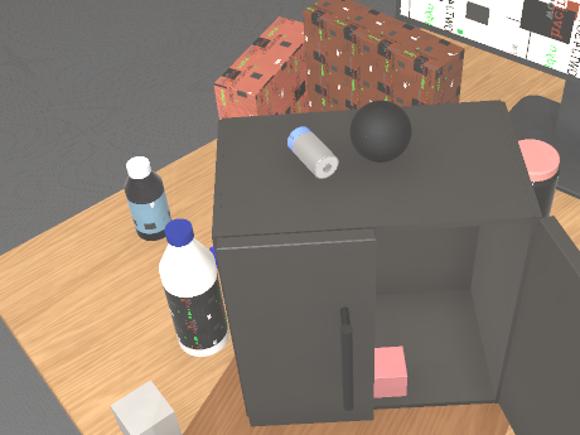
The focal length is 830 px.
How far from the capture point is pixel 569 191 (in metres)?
1.143

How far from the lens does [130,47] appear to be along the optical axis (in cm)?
254.5

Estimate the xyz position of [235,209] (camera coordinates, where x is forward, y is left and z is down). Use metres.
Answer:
(0.741, 0.049, -0.007)

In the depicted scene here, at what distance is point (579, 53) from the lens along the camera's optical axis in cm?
109.5

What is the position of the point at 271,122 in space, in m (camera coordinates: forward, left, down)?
(0.823, 0.018, -0.094)

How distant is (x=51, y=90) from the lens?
241.7cm

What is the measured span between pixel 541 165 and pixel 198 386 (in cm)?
48.2

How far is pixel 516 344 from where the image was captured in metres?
0.830

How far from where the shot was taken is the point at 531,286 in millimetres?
760

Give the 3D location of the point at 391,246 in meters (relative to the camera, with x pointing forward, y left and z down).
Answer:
(0.972, -0.119, 0.034)

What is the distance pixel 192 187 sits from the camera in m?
1.210

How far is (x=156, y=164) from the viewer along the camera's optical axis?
2158mm

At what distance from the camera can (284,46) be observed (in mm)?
1092
